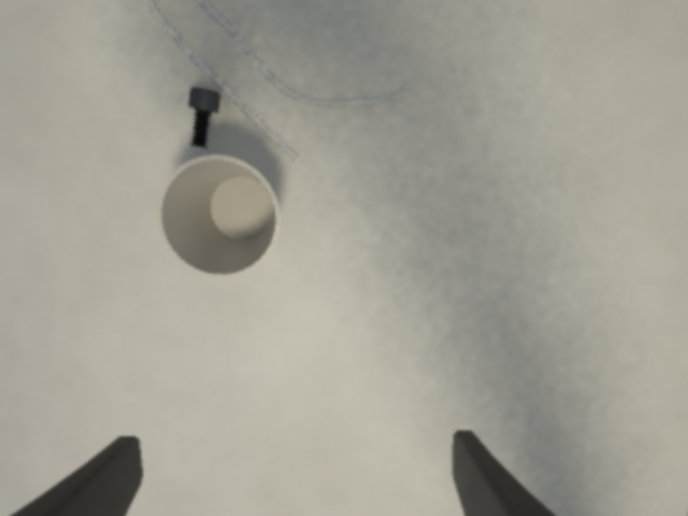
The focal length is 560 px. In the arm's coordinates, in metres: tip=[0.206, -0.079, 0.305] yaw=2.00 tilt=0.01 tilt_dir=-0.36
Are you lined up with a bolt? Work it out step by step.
Bolt: pixel (203, 109)
Going straight down, the gripper lands at: (327, 244)
Error right in the picture ≈ -0.098 m
Error up in the picture ≈ 0.112 m
Picture right, in the arm's axes = (cos(yaw), sin(yaw)) = (cos(2.00), sin(2.00)) = (-0.416, 0.909)
Picture up, in the arm's axes = (-sin(yaw), cos(yaw)) = (-0.909, -0.416)
Move = error right × picture right + error up × picture up = -0.098 × (-0.416, 0.909) + 0.112 × (-0.909, -0.416) = (-0.061, -0.136) m
Goal = tip + move = (0.206, -0.079) + (-0.061, -0.136) = (0.145, -0.215) m
Distance to move = √((-0.061)² + (-0.136)²) = 0.149 m
Lined up (within 0.02 m)? 0.149 ≥ 0.02, so no
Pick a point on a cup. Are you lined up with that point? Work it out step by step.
Cup: pixel (218, 216)
Going straight down, the gripper lands at: (327, 244)
Error right in the picture ≈ -0.094 m
Error up in the picture ≈ 0.024 m
Picture right, in the arm's axes = (cos(yaw), sin(yaw)) = (cos(2.00), sin(2.00)) = (-0.416, 0.909)
Picture up, in the arm's axes = (-sin(yaw), cos(yaw)) = (-0.909, -0.416)
Move = error right × picture right + error up × picture up = -0.094 × (-0.416, 0.909) + 0.024 × (-0.909, -0.416) = (0.017, -0.095) m
Goal = tip + move = (0.206, -0.079) + (0.017, -0.095) = (0.223, -0.174) m
Distance to move = √(0.017² + (-0.095)²) = 0.097 m
Lined up (within 0.02 m)? 0.097 ≥ 0.02, so no
